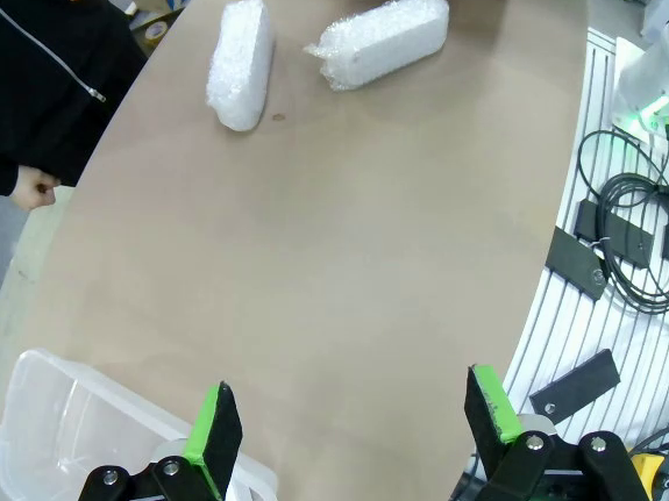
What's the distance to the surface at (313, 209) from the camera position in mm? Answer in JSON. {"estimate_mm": 474}
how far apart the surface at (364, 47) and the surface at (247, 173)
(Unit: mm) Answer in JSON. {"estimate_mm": 201}
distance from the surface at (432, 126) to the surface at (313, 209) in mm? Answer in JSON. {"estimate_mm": 176}
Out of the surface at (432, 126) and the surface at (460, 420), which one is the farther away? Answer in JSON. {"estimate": "surface at (432, 126)"}
